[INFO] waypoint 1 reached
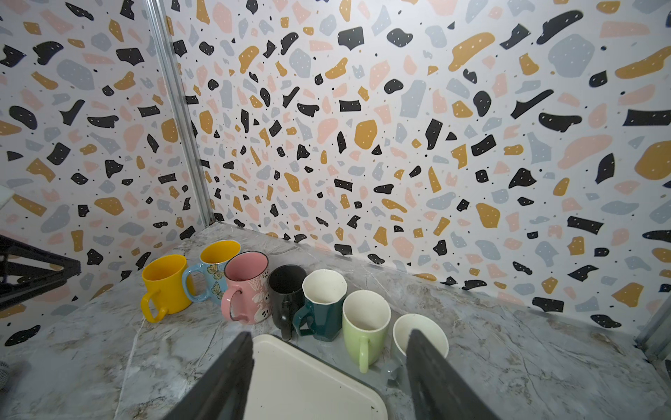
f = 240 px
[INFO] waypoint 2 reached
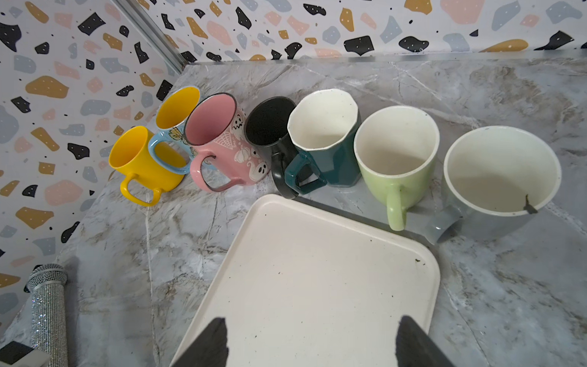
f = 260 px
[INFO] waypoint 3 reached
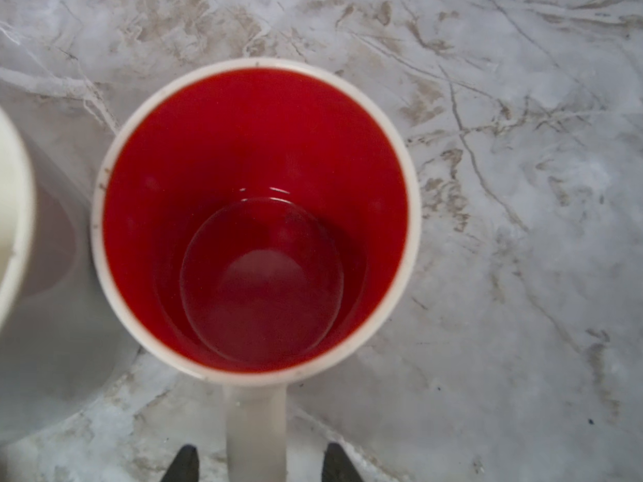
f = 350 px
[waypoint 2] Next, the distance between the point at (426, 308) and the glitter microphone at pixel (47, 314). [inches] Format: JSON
{"value_in": 22.4}
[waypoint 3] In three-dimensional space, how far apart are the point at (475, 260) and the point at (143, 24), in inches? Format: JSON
{"value_in": 8.9}
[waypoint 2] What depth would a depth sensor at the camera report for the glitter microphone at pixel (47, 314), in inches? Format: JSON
{"value_in": 17.4}
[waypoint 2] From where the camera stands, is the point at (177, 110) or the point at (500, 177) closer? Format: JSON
{"value": "point at (500, 177)"}
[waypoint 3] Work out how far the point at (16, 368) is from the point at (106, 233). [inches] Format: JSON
{"value_in": 1.3}
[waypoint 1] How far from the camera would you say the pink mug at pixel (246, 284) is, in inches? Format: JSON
{"value_in": 17.4}
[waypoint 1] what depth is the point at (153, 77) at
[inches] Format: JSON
{"value_in": 25.9}
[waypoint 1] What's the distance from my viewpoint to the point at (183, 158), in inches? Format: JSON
{"value_in": 30.6}
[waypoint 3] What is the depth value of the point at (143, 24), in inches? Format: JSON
{"value_in": 8.1}
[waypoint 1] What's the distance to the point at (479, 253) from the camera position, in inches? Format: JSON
{"value_in": 22.1}
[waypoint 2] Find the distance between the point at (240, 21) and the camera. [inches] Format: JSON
{"value_in": 22.1}
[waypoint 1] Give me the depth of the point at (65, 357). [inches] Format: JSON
{"value_in": 17.2}
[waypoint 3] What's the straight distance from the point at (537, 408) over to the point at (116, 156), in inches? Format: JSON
{"value_in": 7.3}
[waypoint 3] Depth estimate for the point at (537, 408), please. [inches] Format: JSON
{"value_in": 6.4}
